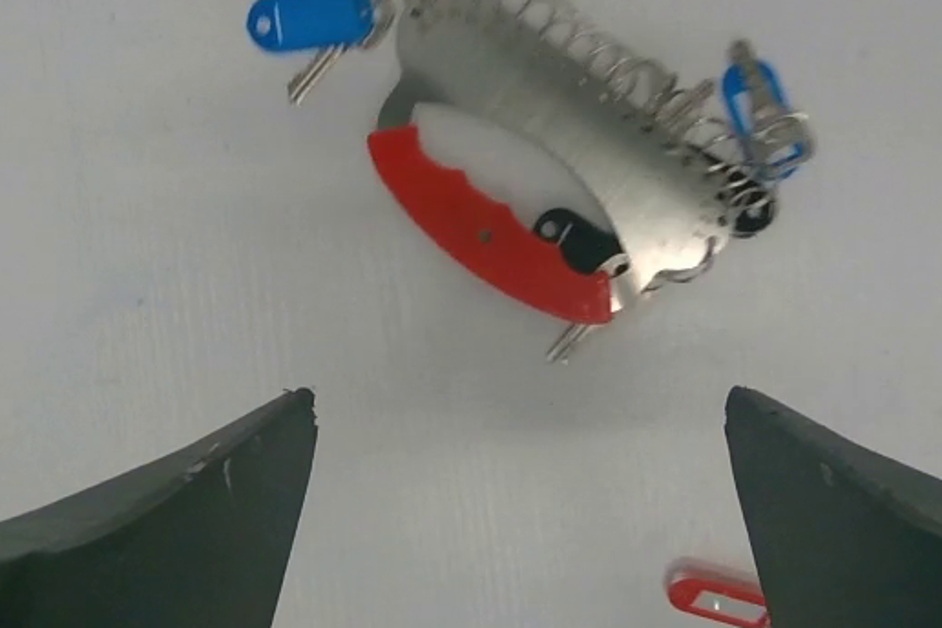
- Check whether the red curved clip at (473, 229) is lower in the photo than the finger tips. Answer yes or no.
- no
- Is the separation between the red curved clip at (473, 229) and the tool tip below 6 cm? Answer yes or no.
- no
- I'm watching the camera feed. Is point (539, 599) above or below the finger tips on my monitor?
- below
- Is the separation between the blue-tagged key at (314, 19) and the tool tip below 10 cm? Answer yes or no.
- no
